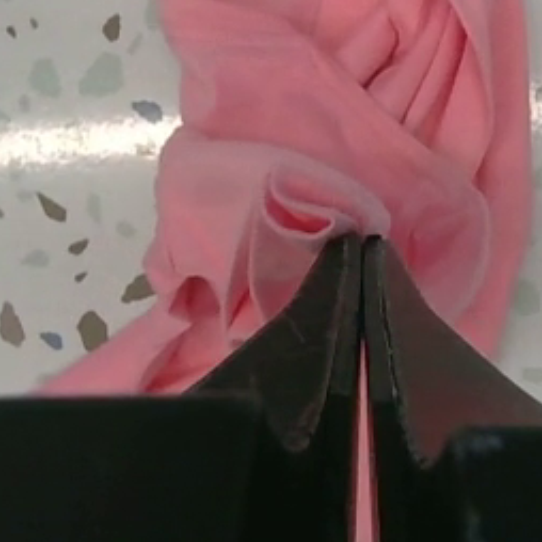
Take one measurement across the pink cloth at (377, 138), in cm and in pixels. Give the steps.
Actual size ~ 15.6 cm
Endpoints: (182, 86), (530, 179)
Size in pixels = sqrt((530 - 182)**2 + (179 - 86)**2) = 360 px
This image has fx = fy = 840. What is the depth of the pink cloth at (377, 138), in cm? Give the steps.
Distance = focal length * actual size / size in pixels = 840 * 15.6 / 360 = 36.4 cm
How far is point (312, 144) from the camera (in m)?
0.350
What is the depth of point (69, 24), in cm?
39.3
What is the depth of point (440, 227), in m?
0.339
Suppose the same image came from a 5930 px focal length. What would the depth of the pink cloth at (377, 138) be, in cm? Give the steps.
Distance = focal length * actual size / size in pixels = 5930 * 15.6 / 360 = 257.0 cm
